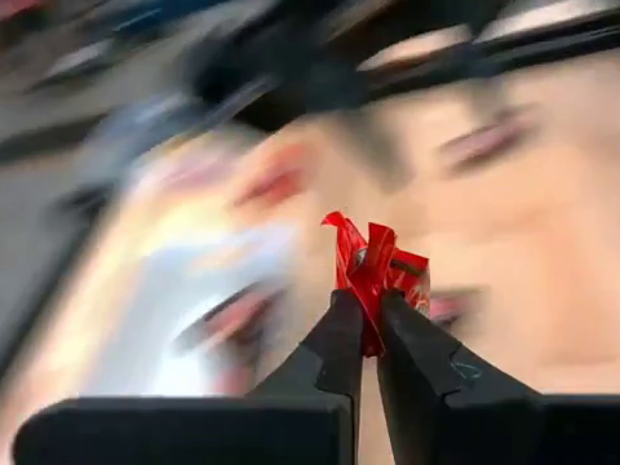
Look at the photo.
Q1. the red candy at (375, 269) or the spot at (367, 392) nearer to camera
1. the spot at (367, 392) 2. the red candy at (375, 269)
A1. 2. the red candy at (375, 269)

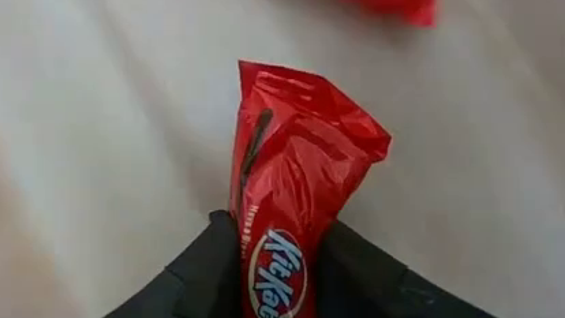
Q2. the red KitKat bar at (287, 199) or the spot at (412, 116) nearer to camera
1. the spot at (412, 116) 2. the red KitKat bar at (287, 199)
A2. 2. the red KitKat bar at (287, 199)

